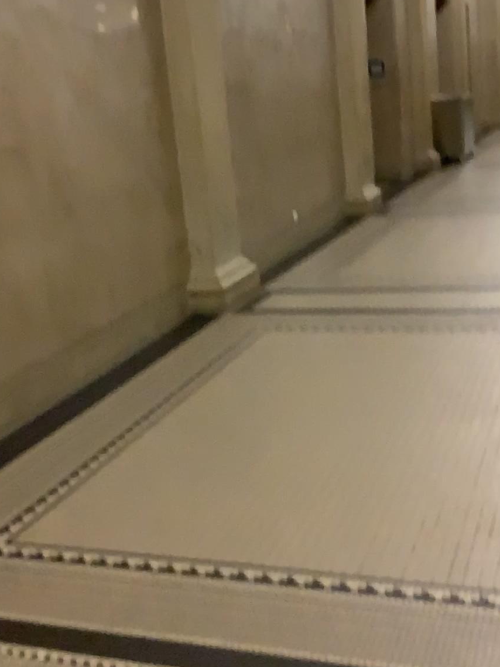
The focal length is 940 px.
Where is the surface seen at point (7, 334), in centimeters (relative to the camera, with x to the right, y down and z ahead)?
(-115, 1, 447)

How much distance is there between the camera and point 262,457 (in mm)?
3596

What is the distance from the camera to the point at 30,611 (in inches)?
107

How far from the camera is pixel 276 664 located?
237cm

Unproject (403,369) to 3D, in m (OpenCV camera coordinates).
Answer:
(0.72, 0.17, 4.46)

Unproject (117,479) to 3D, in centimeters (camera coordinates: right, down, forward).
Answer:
(-49, 54, 352)

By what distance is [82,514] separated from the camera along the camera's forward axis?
10.7 feet

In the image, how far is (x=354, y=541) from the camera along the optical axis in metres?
2.92

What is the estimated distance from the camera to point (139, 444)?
3837mm

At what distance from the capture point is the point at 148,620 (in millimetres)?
2615

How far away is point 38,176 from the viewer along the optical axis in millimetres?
4664

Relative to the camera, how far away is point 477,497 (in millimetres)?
3122
